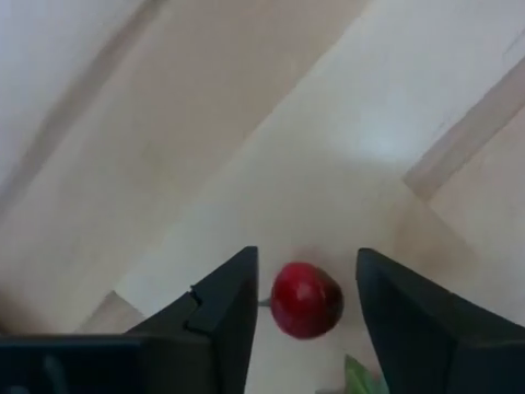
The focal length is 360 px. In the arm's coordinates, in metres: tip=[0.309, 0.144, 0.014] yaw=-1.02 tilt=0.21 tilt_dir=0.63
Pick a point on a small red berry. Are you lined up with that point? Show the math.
Small red berry: at (305, 300)
Where the gripper would land: (308, 260)
Gap right in the image ≈ -0.002 m
Gap up in the image ≈ -0.011 m
Image right, in the arm's axes = (cos(yaw), sin(yaw)) = (cos(-1.02), sin(-1.02)) = (0.523, -0.852)
Image up, in the arm's axes = (-sin(yaw), cos(yaw)) = (0.852, 0.523)
Move = gap right × image right + gap up × image up = -0.002 × (0.523, -0.852) + (-0.011) × (0.852, 0.523) = (-0.010, -0.004) m
Goal = tip + move = (0.309, 0.144) + (-0.010, -0.004) = (0.299, 0.140) m
Length of the move = √((-0.010)² + (-0.004)²) = 0.011 m
Lined up (within 0.02 m)? 0.011 < 0.02, so yes
